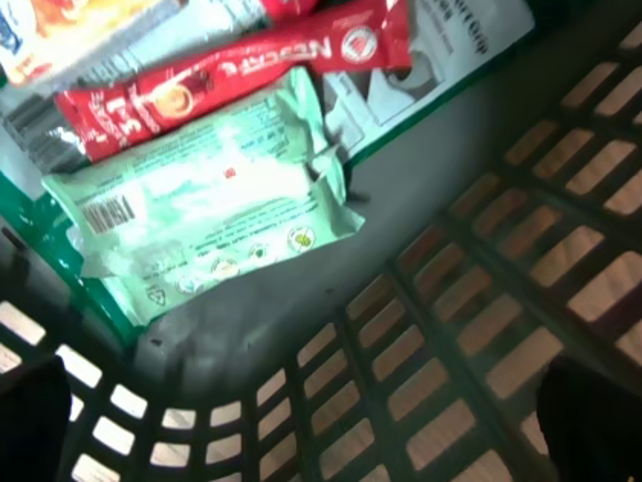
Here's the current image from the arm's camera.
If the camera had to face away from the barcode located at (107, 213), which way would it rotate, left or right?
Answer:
right
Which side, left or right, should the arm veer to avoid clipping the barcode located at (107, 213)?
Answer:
right
